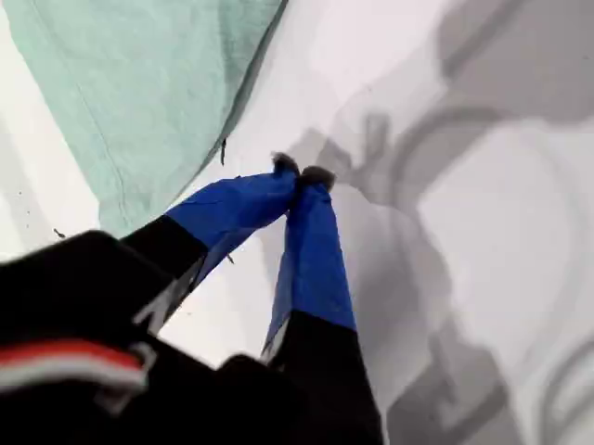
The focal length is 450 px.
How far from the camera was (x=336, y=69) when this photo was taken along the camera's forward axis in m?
0.192

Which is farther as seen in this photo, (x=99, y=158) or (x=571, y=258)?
(x=99, y=158)

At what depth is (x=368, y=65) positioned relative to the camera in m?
0.184

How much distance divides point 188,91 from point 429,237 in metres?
0.142

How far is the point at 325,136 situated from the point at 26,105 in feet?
0.762

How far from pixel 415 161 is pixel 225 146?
0.319ft

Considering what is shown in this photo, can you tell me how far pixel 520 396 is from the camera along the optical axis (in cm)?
17.6

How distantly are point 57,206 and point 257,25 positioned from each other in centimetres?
20.7

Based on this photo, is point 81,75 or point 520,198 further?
point 81,75

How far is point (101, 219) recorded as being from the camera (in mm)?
294

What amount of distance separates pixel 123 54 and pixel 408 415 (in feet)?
0.756

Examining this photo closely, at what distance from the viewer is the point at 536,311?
0.552 feet

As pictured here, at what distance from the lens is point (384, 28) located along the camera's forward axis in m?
0.178

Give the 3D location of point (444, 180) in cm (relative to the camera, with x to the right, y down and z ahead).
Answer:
(5.8, -1.6, 17.7)

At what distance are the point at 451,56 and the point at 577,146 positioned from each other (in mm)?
53

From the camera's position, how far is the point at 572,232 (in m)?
0.157

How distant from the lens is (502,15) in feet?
0.516

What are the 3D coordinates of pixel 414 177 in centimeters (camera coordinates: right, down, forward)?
(4.8, -1.8, 18.2)

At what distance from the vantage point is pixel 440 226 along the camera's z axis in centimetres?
18.1

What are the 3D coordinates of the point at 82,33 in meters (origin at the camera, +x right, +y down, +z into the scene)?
(-0.120, -0.107, 0.261)
